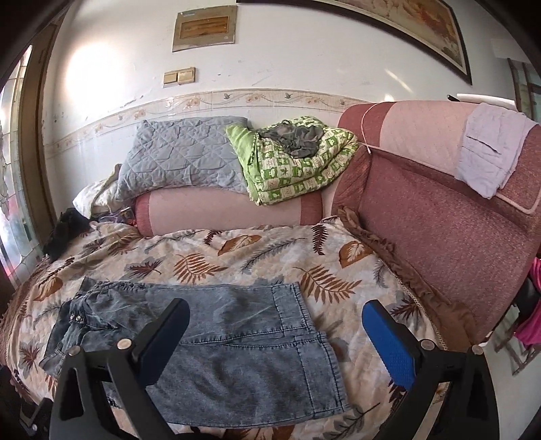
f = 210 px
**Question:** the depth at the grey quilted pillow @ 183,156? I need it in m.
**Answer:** 0.709 meters

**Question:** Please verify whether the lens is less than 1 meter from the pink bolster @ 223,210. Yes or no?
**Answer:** yes

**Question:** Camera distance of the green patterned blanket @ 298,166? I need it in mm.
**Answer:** 684 millimeters

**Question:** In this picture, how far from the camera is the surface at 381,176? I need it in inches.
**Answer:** 27.9 inches

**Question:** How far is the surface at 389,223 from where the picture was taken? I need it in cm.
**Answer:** 65.9 centimeters

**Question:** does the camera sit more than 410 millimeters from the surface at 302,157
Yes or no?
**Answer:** yes

